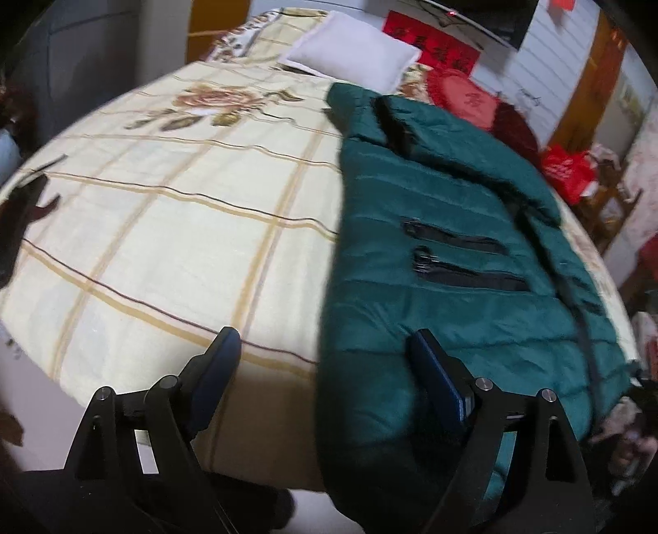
<question>I want to know how far the bed at pixel (164, 229) is from the camera. [mm] No need to be exact.</question>
<answer>150 mm</answer>
<question>Checking: how far is the spot at pixel (460, 98) from my camera right now (mm)? No need to be exact.</question>
<answer>847 mm</answer>
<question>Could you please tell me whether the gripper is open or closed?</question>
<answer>The gripper is open.</answer>
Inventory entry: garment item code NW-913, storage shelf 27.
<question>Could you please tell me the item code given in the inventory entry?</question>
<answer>The item code is NW-913.</answer>
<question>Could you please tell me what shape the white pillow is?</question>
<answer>The white pillow is roughly rectangular.</answer>
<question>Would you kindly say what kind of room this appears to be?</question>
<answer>A bedroom</answer>
